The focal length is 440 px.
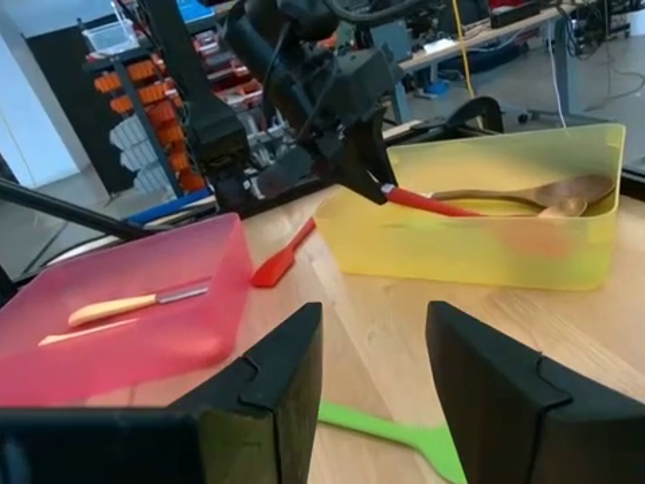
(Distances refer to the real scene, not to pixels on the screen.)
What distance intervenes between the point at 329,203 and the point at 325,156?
0.245ft

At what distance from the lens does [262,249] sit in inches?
21.80

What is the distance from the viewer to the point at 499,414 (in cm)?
6.9

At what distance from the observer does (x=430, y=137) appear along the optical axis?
706mm

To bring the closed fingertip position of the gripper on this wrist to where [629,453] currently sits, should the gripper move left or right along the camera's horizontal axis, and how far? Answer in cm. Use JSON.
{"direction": "right", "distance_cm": 1.8}

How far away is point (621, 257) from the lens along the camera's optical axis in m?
0.339

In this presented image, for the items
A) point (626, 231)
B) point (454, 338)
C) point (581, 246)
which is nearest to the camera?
point (454, 338)

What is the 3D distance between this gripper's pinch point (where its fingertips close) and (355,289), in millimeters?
305

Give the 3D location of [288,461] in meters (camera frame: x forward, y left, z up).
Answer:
(0.067, 0.005, -0.034)

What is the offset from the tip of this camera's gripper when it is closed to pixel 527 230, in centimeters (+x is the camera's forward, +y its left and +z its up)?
(20.0, -13.4, 2.7)

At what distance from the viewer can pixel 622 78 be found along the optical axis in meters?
3.415

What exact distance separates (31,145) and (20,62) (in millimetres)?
778

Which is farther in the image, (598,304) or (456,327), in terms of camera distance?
(598,304)

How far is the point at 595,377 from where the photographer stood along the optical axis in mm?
254

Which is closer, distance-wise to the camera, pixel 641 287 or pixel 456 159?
pixel 641 287

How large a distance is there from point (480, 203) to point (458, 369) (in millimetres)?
430

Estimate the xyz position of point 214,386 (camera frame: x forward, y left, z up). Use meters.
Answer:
(0.064, 0.016, -0.021)

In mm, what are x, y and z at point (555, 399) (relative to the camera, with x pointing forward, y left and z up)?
(59, -32, -22)

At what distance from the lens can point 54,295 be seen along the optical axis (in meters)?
0.500

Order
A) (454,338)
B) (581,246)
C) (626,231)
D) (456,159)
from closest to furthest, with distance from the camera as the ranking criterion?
(454,338) < (581,246) < (626,231) < (456,159)

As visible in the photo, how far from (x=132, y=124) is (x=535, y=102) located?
2.719m

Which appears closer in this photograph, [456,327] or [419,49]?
[456,327]

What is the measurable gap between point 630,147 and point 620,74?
61.79 inches

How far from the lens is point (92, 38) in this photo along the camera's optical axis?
2.421 meters

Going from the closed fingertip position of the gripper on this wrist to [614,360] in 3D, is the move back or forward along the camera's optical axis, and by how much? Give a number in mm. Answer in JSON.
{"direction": "forward", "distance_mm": 152}

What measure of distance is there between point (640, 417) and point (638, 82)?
4166 millimetres

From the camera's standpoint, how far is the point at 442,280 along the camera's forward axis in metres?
0.374
